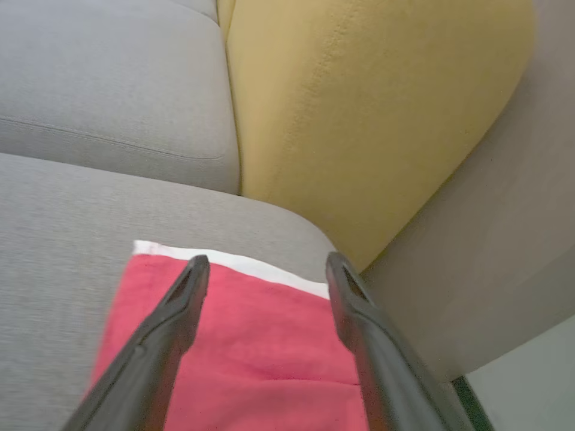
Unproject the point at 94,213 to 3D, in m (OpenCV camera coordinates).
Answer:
(-0.166, -0.002, 0.241)

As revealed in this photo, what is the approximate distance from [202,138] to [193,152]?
0.140 feet

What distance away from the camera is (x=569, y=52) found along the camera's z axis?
0.406 meters

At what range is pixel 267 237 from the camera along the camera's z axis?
0.315 metres

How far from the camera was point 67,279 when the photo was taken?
0.184 metres

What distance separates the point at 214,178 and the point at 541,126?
46.2 cm

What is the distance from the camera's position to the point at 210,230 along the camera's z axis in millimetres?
285

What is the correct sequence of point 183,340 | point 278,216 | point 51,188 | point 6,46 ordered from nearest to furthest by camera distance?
point 183,340
point 51,188
point 278,216
point 6,46

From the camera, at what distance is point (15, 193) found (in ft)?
0.742

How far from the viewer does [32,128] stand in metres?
0.361

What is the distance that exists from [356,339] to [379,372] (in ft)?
0.044

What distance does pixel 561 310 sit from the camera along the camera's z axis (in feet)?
1.421

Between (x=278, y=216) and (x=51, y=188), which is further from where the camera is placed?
(x=278, y=216)

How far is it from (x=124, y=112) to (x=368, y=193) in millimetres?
388

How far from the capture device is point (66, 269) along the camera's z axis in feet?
0.620

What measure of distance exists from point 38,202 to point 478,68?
19.15 inches

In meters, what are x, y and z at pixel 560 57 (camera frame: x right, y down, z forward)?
(0.360, -0.209, 0.414)

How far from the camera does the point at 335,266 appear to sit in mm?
98

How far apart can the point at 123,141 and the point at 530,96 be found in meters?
0.571

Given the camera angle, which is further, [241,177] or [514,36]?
[241,177]

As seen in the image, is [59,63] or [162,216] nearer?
[162,216]

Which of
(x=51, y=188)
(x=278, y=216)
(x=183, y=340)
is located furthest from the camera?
(x=278, y=216)

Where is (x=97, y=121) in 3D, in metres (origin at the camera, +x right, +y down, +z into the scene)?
(-0.265, -0.133, 0.401)
